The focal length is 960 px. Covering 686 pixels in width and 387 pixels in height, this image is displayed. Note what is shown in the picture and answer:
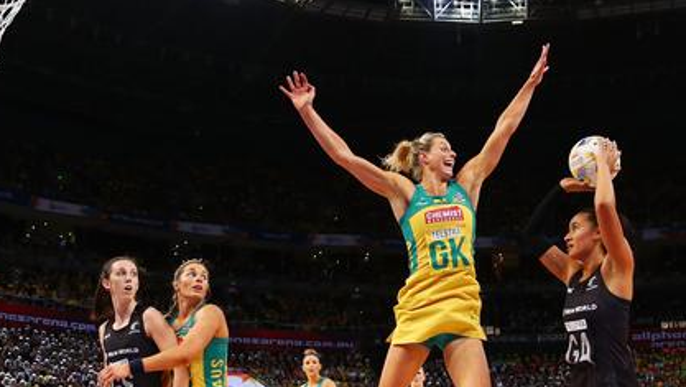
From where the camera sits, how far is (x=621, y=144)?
4893 centimetres

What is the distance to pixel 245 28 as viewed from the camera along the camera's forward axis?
3741 cm

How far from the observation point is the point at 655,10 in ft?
112

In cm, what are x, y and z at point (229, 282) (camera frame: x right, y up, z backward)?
(-526, -413, -4487)

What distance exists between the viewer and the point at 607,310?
547 cm

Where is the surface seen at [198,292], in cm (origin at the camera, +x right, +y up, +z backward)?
(-104, -71, -698)

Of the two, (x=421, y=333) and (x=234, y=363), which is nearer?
(x=421, y=333)

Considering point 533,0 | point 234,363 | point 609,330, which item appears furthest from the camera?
point 234,363

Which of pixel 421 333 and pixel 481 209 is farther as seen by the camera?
pixel 481 209

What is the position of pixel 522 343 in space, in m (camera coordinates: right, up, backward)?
(8.86, -7.41, -46.74)

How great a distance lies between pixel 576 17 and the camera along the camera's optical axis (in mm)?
33867

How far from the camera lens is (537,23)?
35943 millimetres

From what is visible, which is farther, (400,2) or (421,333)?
(400,2)

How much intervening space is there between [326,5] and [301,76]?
28000 mm

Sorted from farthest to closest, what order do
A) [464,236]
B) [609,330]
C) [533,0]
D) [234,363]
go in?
[234,363], [533,0], [464,236], [609,330]

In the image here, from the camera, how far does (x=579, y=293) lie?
571cm

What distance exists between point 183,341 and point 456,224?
1988mm

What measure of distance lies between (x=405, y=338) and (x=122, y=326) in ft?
6.68

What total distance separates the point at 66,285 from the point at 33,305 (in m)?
3.09

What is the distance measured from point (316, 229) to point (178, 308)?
39912 millimetres

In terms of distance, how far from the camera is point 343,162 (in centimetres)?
682

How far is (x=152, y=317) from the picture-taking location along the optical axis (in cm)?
662

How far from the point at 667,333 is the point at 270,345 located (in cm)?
1911
